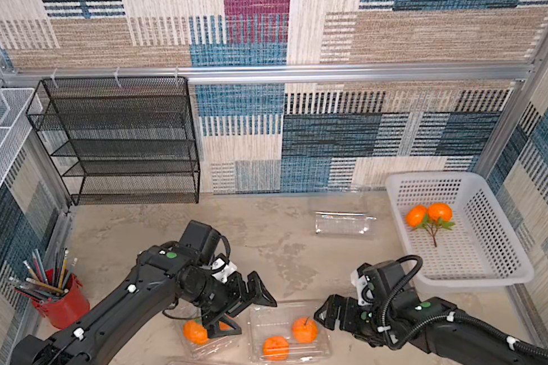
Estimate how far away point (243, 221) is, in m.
1.174
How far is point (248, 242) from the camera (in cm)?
112.7
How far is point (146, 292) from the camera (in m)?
0.565
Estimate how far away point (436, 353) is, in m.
0.622
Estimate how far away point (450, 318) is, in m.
0.602
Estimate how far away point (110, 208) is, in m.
1.220
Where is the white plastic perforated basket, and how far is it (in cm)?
(457, 231), 113.9 cm
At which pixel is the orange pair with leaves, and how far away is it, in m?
(432, 216), 1.118 m
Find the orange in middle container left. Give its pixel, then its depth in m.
(276, 347), 0.894 m
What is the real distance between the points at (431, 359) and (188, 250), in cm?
59.1
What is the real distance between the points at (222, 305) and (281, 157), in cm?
57.2
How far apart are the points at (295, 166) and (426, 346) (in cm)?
68.7
